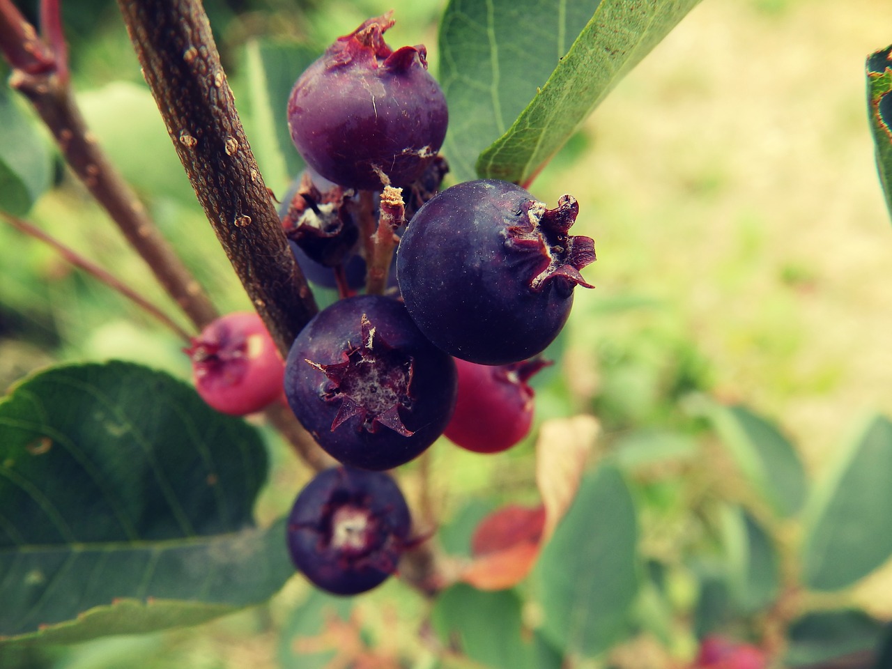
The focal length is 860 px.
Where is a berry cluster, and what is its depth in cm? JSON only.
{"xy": [412, 313], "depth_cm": 4.9}
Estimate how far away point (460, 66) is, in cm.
6.5
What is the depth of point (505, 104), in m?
0.066
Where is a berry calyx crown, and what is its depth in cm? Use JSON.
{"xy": [369, 382], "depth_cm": 5.0}
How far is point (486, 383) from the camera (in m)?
0.061
